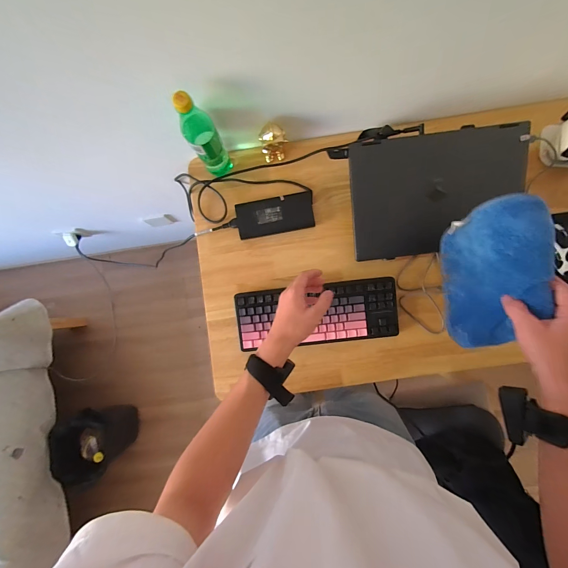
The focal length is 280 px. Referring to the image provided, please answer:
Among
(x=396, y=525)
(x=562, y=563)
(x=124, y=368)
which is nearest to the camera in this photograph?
(x=396, y=525)

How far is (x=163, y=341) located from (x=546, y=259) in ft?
4.988

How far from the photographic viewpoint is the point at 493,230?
405mm

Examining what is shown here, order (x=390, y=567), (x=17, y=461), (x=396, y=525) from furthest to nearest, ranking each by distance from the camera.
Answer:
(x=17, y=461)
(x=396, y=525)
(x=390, y=567)

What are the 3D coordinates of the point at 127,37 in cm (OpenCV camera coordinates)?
(-60.5, -95.1, 111.7)

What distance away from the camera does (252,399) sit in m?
0.388

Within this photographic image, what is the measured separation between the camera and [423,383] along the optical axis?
931 mm

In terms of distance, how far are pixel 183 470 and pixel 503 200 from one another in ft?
1.815

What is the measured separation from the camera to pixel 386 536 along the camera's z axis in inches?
9.30

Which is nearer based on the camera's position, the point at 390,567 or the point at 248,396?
the point at 390,567

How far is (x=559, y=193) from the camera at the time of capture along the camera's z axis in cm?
63.8

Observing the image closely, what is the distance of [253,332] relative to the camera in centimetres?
63.9

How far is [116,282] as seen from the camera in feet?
4.614

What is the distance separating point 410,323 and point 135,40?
4.717 ft

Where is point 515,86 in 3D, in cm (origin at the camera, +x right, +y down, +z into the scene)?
(57.5, -48.9, 69.8)

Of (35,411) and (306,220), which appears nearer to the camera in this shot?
(306,220)

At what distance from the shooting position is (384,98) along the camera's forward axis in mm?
888

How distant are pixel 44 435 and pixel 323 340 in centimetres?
113.6

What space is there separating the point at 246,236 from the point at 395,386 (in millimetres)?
712

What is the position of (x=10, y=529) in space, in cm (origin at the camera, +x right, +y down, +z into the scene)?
(-84.2, 75.8, 87.8)

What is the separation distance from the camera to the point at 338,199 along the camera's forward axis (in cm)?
67.6

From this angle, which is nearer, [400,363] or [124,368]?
[400,363]

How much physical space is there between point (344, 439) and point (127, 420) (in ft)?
3.682
